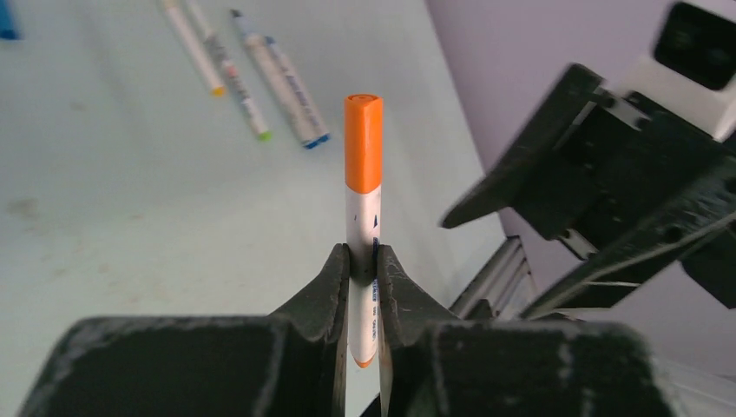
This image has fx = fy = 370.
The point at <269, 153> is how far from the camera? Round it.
That's 34 cm.

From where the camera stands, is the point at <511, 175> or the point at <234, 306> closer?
The closer one is the point at <511, 175>.

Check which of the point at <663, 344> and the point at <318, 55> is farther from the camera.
The point at <663, 344>, by depth.

